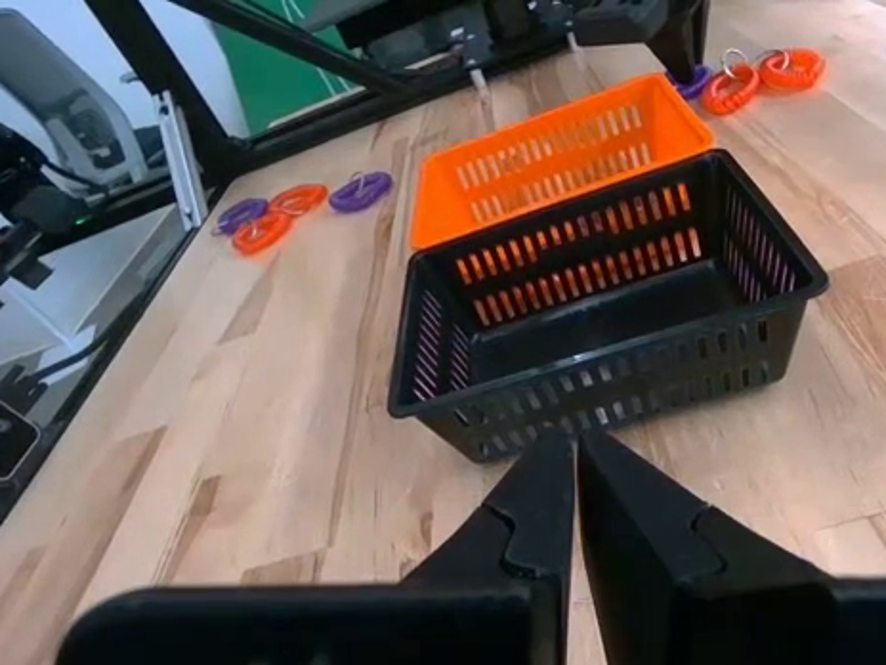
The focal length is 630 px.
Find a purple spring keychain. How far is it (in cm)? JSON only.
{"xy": [369, 188], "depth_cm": 53.1}
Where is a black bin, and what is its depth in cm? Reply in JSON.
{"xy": [608, 312], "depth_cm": 30.3}
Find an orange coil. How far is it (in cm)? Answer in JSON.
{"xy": [789, 67], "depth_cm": 43.3}
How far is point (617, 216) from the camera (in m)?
0.289
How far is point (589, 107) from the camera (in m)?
0.371
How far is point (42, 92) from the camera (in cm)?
183.8
